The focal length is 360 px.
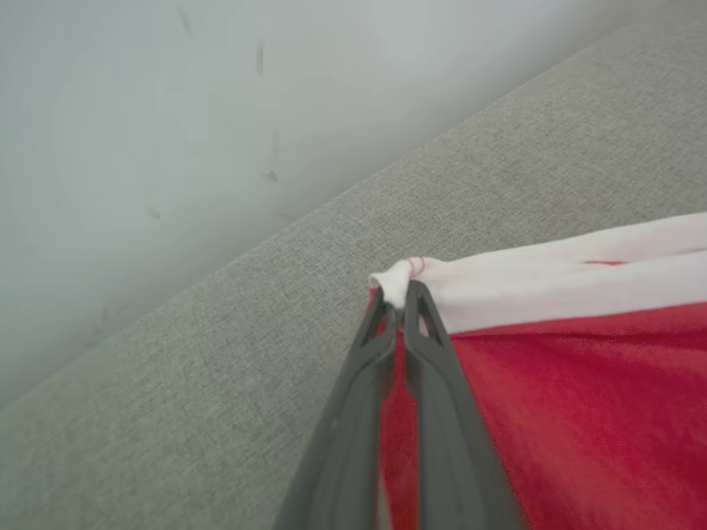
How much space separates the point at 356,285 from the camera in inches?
5.49

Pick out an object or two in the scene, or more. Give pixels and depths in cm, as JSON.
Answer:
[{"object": "pale wall", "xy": [73, 148], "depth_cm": 20.1}]

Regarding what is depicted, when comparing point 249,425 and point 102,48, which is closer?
point 249,425

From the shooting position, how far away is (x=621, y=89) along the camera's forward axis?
173 millimetres

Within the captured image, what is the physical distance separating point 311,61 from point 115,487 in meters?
0.24

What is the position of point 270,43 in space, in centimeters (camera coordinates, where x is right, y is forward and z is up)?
(-4.9, 21.3, 13.1)

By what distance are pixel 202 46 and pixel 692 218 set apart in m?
0.24

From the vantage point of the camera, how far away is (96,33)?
0.17 m

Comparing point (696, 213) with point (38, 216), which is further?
point (38, 216)

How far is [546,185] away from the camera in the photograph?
14.5 cm

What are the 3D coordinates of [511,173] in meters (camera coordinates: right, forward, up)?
(0.070, 0.155, 0.041)

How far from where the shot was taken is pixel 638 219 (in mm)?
123

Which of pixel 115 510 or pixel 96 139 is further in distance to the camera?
pixel 96 139

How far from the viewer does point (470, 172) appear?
0.533 ft

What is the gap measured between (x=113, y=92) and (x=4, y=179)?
0.07 meters

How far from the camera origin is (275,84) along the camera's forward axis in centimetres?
23.3

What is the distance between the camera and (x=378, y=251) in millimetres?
147

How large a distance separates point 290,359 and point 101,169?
0.569 feet
